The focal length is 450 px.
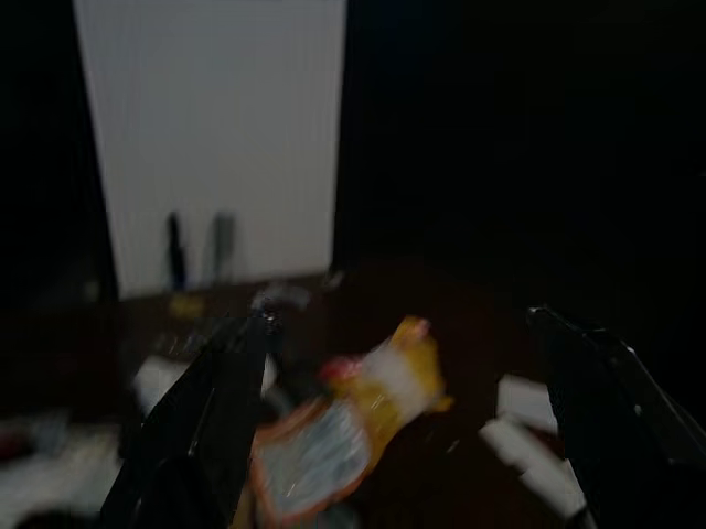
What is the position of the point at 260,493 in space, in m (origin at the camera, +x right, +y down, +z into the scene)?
(-0.064, 0.150, 0.287)

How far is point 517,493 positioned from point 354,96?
21.43 inches

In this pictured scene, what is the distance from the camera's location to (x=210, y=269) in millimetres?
696

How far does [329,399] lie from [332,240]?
418 millimetres

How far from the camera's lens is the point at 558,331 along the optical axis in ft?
0.32

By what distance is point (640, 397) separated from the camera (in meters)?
0.07

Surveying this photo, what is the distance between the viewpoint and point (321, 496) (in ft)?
0.92

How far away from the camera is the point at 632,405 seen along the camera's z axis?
0.237 ft

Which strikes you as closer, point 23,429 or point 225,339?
point 225,339

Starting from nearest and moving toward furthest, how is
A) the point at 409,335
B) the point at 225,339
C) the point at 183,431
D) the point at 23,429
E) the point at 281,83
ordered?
1. the point at 183,431
2. the point at 225,339
3. the point at 23,429
4. the point at 409,335
5. the point at 281,83

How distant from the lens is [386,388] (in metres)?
0.34

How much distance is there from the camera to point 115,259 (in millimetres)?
708

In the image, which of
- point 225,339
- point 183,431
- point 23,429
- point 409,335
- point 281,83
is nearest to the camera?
point 183,431

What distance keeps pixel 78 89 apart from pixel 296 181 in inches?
12.50

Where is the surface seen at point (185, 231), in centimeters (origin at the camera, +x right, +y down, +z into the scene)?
(-26.8, -4.6, 68.4)

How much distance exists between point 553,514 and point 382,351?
0.533 feet

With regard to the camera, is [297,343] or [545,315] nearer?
[545,315]

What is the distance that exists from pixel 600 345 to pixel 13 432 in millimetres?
337

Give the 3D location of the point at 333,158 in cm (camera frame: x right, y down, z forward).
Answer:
(-4.0, -15.7, 67.5)

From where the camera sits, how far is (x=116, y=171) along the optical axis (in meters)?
0.65

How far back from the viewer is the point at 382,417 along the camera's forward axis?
331 millimetres

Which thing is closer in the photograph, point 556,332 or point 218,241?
point 556,332

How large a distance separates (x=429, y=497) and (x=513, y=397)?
13.8 cm
